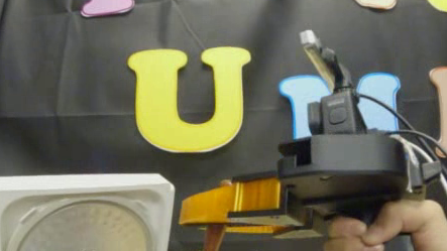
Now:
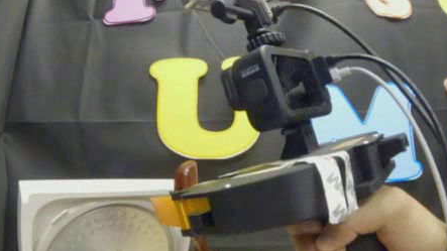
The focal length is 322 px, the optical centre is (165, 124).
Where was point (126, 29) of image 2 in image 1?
[105, 21]
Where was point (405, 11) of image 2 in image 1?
[389, 2]
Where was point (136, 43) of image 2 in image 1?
[115, 35]
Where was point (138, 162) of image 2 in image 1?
[117, 156]
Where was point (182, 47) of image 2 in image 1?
[161, 39]
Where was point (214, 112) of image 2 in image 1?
[194, 104]
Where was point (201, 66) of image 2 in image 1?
[180, 57]
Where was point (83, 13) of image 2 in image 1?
[61, 6]
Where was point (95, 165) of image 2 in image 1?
[74, 160]
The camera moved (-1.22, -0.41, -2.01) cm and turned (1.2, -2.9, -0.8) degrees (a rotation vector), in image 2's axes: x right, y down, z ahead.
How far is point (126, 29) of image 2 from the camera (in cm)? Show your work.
Same point in image 1: (105, 21)
Lens distortion: too large to triangulate
Estimated depth ≈ 102.9 cm
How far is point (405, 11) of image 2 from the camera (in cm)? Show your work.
Same point in image 1: (389, 2)
Lens distortion: too large to triangulate
Estimated depth ≈ 84.1 cm
